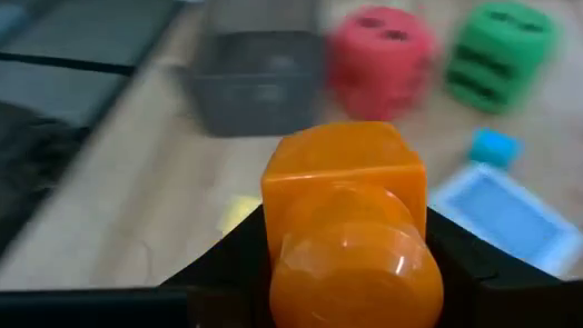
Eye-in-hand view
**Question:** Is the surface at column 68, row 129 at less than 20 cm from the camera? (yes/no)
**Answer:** no

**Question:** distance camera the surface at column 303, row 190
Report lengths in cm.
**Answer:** It's 7.4 cm away.

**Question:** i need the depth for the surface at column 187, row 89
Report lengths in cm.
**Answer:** It's 30.7 cm away.

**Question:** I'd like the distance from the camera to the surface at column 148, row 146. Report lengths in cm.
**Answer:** 35.4 cm from the camera.

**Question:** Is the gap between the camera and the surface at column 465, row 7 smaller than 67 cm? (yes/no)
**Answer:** yes

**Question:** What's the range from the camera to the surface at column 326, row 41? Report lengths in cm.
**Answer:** It's about 33.5 cm away.

